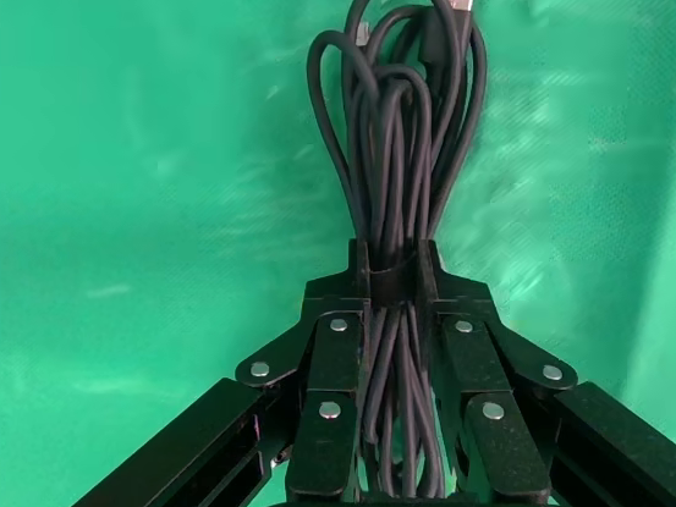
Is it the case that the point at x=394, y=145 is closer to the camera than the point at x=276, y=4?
Yes.
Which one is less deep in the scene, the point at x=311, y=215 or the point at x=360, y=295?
The point at x=360, y=295.
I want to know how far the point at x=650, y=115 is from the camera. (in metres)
0.171 m.
